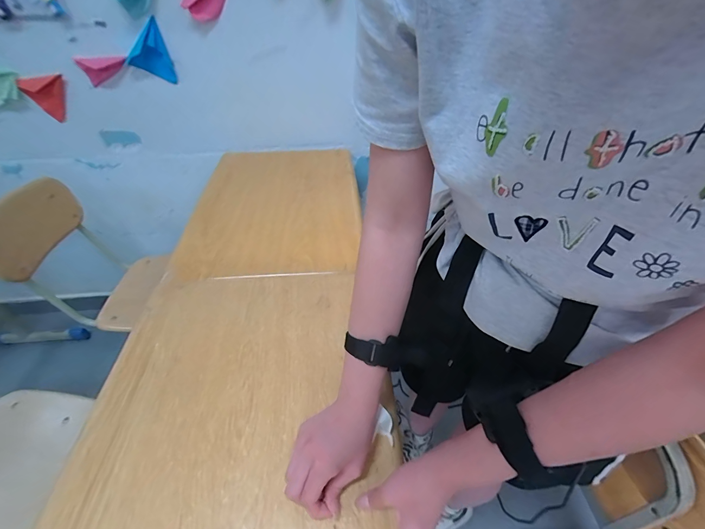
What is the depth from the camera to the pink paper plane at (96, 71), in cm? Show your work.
Opposite edges: (73, 61), (126, 59)
Actual size across the line of sight ~ 16.8 cm
Size in pixels = sqrt((126 - 73)**2 + (61 - 59)**2) = 53 px
Focal length ~ 320 px
Distance = focal length * actual size / size in pixels = 320 * 16.8 / 53 = 101.4 cm
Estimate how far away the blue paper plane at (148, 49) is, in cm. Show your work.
Opposite edges: (125, 58), (178, 80)
Actual size across the line of sight ~ 16.8 cm
Size in pixels = sqrt((178 - 125)**2 + (80 - 58)**2) = 57 px
Distance = focal length * actual size / size in pixels = 320 * 16.8 / 57 = 94.3 cm
